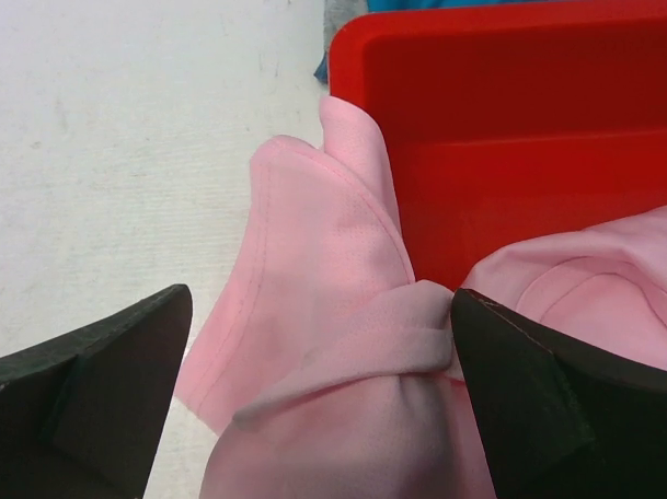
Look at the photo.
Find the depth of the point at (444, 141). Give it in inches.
9.1 in
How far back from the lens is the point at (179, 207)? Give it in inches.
9.2 in
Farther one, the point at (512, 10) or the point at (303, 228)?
the point at (512, 10)
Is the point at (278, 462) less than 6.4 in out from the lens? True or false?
true
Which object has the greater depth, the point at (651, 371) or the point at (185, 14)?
the point at (185, 14)
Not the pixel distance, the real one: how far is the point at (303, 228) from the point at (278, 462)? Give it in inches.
2.7 in
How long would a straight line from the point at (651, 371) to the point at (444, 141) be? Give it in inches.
6.8 in
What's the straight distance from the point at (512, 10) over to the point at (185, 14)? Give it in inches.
8.3 in
